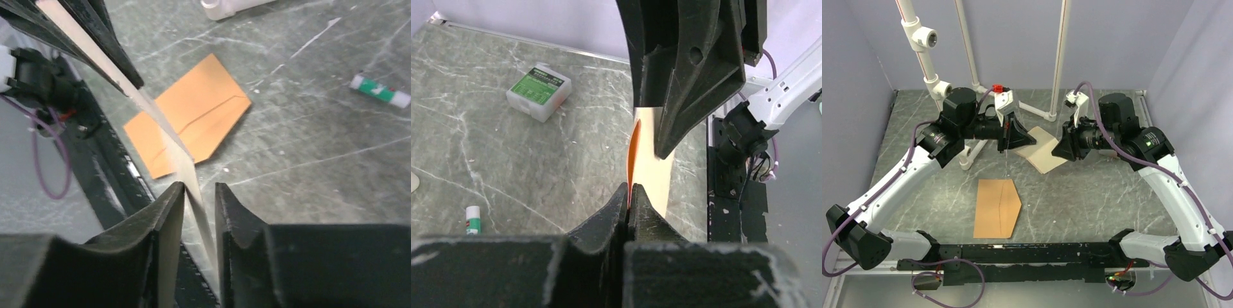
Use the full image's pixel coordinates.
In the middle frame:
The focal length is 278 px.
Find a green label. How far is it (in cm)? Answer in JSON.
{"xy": [538, 91], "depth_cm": 55.9}
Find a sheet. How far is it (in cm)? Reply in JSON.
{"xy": [655, 160], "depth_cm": 19.0}
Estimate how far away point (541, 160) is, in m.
0.531
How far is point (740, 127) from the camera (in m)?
0.489
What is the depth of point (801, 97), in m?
0.423
